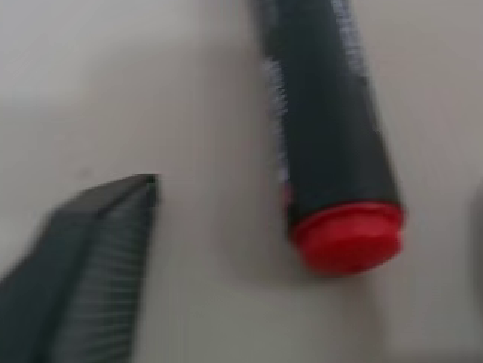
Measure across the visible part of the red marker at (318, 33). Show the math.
Physical span ≈ 1.7 cm
Endpoints: (261, 43), (355, 28)
Span in pixels = √((355 - 261)² + (43 - 28)²) = 95 px
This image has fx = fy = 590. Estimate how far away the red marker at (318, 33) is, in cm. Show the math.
Depth = focal length × physical span / span in pixels = 590 × 1.7 / 95 = 10.6 cm
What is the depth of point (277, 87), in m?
0.101
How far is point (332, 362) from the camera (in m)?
0.091
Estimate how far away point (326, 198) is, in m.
0.087
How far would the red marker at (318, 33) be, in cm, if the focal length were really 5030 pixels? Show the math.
Depth = focal length × physical span / span in pixels = 5030 × 1.7 / 95 = 90.0 cm
